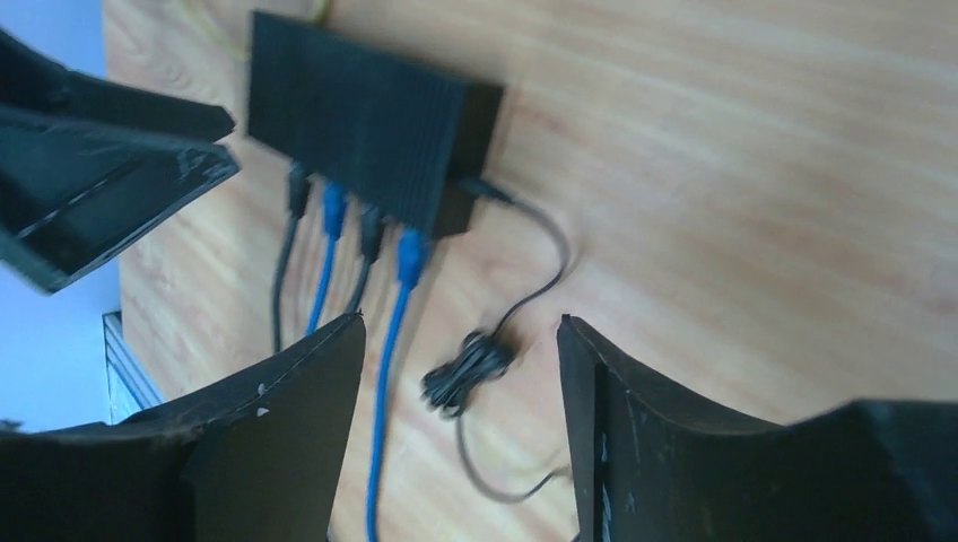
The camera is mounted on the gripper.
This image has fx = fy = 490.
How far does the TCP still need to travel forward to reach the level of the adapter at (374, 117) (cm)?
The adapter at (374, 117): 9.7 centimeters.
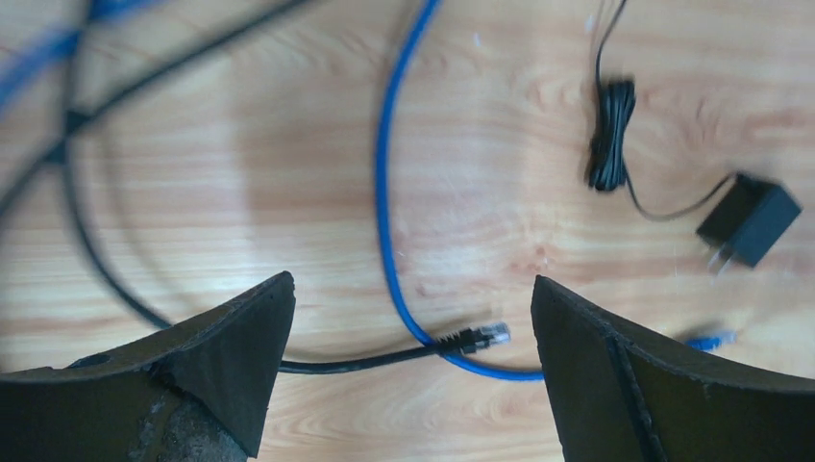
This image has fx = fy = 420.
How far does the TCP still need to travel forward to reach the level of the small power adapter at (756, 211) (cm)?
The small power adapter at (756, 211): 9.1 centimeters.
